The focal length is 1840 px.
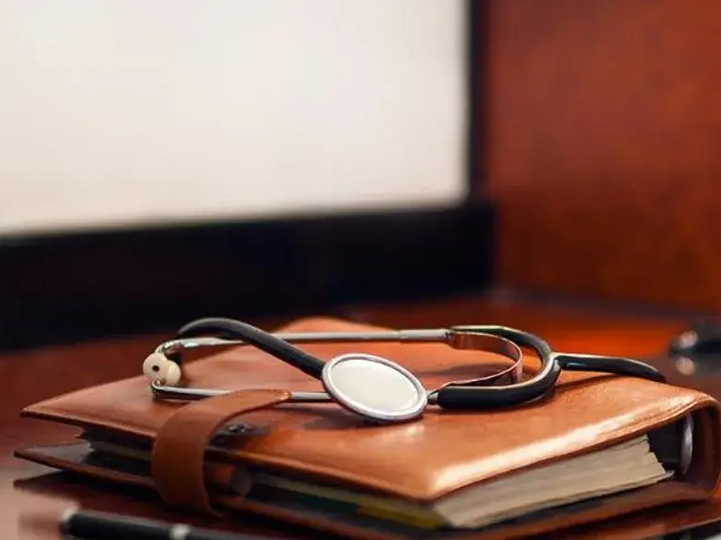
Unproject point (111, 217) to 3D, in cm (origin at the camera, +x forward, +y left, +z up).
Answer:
(151, 20, 4)

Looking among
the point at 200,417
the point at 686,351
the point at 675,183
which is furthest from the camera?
the point at 675,183

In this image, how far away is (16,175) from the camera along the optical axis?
1445 mm

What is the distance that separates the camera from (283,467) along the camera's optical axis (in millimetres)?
890

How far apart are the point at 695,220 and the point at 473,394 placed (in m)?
0.71

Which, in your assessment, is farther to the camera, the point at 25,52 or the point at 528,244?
the point at 528,244

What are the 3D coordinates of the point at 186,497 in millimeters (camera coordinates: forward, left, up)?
(917, 86, -112)

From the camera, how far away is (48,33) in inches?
57.0

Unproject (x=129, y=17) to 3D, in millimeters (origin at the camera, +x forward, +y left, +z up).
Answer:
(1495, 189, 207)

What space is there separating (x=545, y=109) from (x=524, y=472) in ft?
2.77

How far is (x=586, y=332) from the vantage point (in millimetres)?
1494

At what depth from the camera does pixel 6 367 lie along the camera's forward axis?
136 centimetres

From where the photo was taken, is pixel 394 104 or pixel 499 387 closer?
pixel 499 387

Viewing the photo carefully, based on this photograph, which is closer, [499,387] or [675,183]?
[499,387]

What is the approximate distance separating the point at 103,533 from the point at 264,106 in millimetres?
744

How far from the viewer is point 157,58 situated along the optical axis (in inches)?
59.7

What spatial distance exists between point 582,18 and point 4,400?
0.69m

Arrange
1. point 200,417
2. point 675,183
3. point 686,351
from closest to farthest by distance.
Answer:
point 200,417 < point 686,351 < point 675,183

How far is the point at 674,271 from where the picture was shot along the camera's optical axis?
1619 mm

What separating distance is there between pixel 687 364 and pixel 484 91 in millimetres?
504

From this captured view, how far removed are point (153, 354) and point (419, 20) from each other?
2.52 ft

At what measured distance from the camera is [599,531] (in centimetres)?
92

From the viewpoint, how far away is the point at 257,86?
1.58 m
